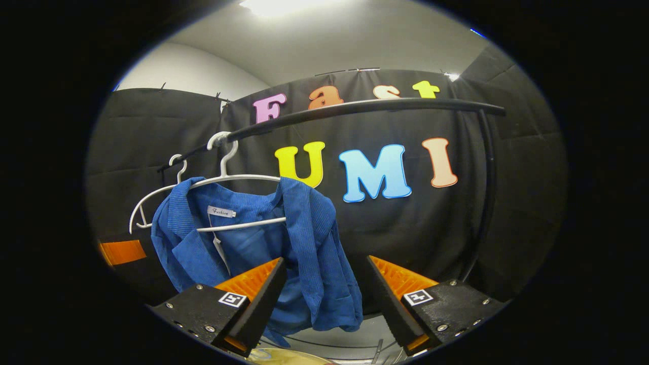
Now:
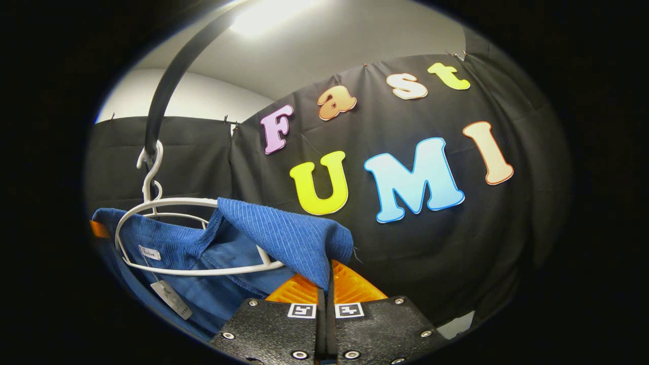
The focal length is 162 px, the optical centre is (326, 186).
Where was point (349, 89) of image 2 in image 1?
[339, 91]
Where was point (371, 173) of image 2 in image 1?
[344, 163]
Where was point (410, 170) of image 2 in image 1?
[374, 166]
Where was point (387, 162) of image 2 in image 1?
[357, 157]
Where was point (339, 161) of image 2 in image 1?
[319, 150]
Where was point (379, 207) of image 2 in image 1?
[346, 190]
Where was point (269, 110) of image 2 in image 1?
[263, 95]
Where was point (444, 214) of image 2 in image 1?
[394, 202]
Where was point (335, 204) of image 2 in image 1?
[312, 183]
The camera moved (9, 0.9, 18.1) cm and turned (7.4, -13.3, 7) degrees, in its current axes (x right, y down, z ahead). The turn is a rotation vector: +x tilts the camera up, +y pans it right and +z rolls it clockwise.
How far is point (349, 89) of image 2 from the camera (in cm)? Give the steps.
Same point in image 1: (339, 91)
Lens distortion: too large to triangulate
Estimated depth ≈ 73.7 cm
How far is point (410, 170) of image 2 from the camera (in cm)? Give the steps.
Same point in image 1: (374, 166)
Lens distortion: too large to triangulate
Estimated depth ≈ 57.1 cm
